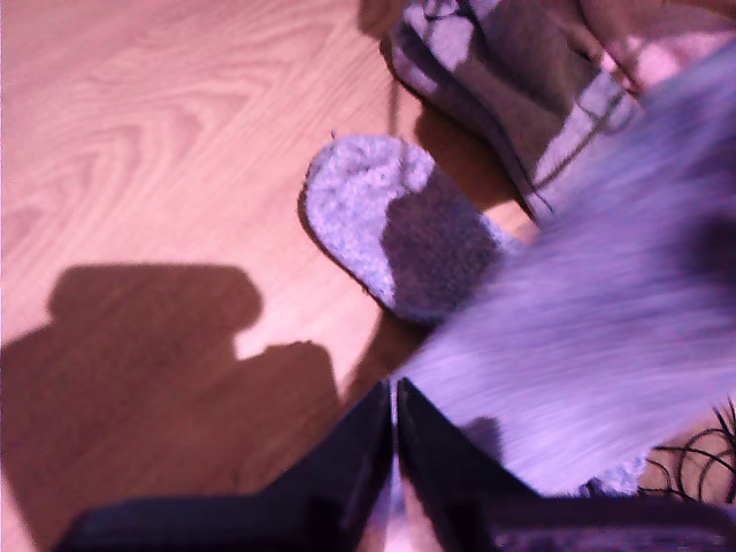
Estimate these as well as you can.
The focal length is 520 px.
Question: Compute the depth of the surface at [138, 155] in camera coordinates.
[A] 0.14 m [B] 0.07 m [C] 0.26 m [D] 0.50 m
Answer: C

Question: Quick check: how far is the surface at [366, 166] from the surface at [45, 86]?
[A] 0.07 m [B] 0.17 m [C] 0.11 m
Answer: B

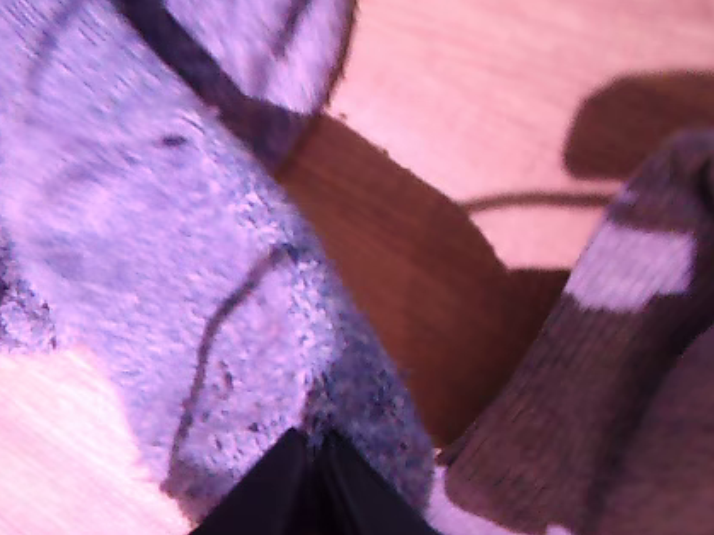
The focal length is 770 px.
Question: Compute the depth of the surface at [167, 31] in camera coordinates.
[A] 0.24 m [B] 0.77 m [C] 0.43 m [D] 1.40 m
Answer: A

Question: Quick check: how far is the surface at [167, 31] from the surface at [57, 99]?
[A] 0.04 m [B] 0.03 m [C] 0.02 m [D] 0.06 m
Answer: A

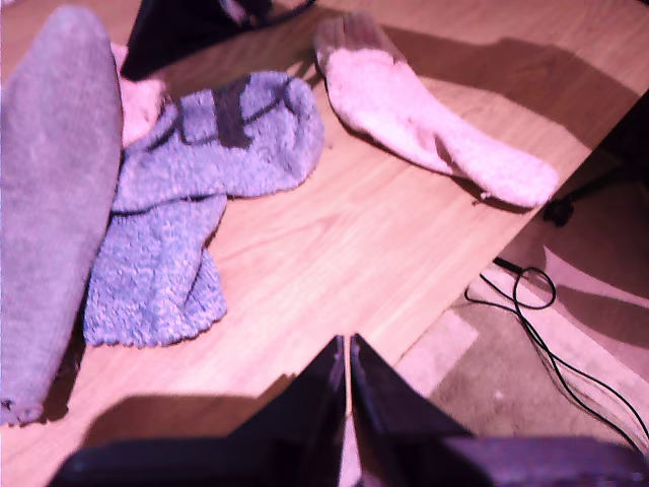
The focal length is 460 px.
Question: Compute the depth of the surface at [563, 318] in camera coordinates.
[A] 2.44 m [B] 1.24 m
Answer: B

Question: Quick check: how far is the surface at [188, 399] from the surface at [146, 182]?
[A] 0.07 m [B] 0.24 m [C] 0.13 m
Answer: C

